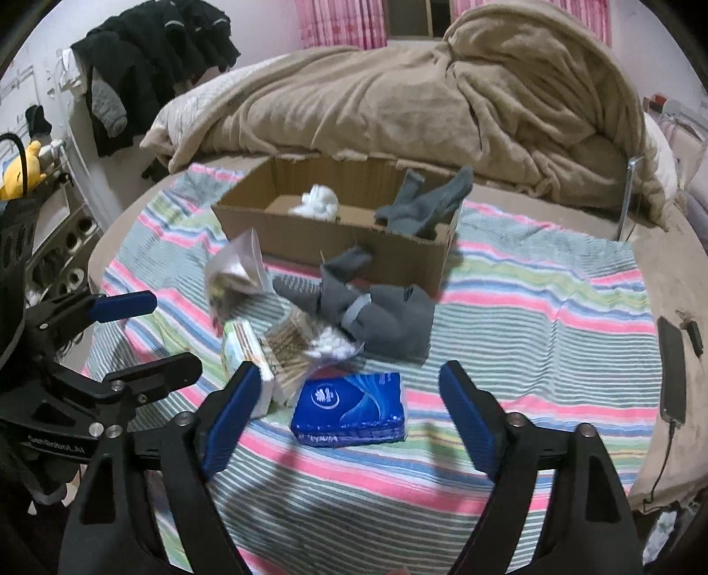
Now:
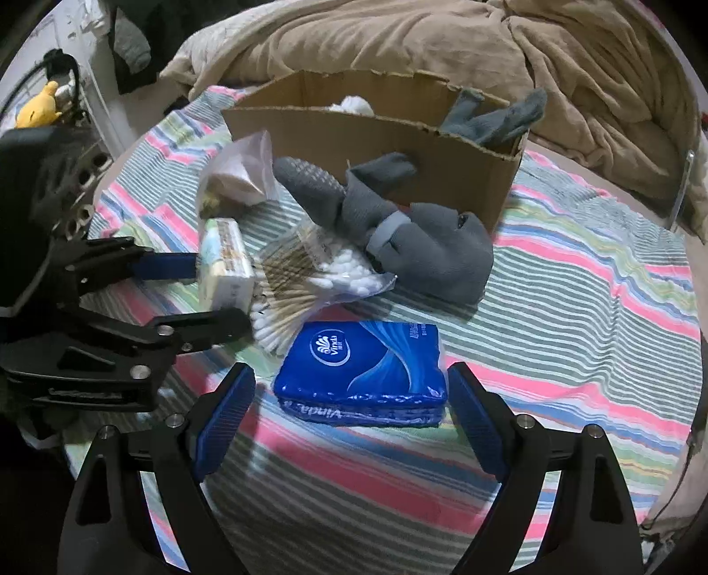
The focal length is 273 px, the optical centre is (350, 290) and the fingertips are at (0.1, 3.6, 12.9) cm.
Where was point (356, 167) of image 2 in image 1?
[328, 262]
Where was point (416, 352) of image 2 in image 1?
[383, 393]
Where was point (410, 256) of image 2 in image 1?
[371, 328]
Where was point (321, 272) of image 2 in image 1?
[312, 346]
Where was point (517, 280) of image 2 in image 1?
[459, 328]
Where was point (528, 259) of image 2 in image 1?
[467, 309]
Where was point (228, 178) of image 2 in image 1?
[230, 275]
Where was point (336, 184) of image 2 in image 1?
[314, 288]
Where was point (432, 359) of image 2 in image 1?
[395, 396]
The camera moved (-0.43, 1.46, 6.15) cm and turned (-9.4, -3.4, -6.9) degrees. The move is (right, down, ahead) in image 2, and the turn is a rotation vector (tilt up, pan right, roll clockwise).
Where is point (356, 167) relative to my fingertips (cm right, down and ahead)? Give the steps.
Match in image 1: (328, 262)
Lens distortion: too large to triangulate
Depth ≈ 15.0 cm
Right of the camera ≈ 0.4 cm
Down from the camera ≈ -7.3 cm
Offset = (right, down, depth) - fingertips = (0.4, -7.3, 15.0) - (0.1, 3.6, 12.9) = (0.3, -10.9, 2.1) cm
Would the fingertips close on that exact spot? no
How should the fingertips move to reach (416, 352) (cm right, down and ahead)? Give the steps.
Match in image 1: (383, 393)
Lens distortion: small
With the camera's turn undone = (383, 393) rotated by (9.4, 3.4, 6.9) degrees = (388, 349)
Disparity in x = 388 - 416 = -28 px
Pixels from centre = 388 - 350 = 38 px
Depth = (focal length · move right - pixels from centre · move ahead) / disparity = (273 · (-0.43) - 38 · 6.15) / (-28) = (-117.39 - 233.7) / (-28) = -351.09 / (-28) = 12.5 cm
Right of the camera ≈ 3.1 cm
Down from the camera ≈ 3.0 cm
Offset = (right, down, depth) - fingertips = (3.1, 3.0, 12.5) - (0.1, 3.6, 12.9) = (3.0, -0.6, -0.4) cm
Would the fingertips close on that exact spot? maybe
